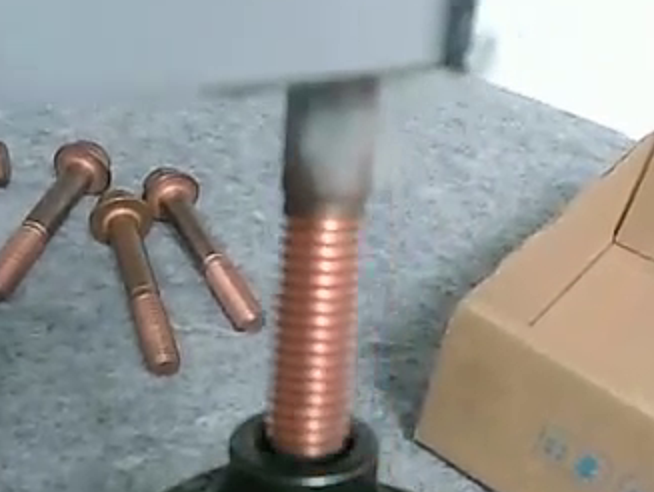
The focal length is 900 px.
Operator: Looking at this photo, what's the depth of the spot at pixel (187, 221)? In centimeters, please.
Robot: Roughly 31.1 centimeters from the viewpoint.
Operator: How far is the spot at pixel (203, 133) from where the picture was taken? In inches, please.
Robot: Approximately 14.9 inches.
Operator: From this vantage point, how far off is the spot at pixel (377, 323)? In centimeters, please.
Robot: Depth: 29.7 centimeters.
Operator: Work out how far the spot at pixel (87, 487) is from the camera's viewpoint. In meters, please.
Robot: Estimated at 0.228 meters.
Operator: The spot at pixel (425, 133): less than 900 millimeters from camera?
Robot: yes
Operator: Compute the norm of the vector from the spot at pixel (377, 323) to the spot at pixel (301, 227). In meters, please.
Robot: 0.193 meters
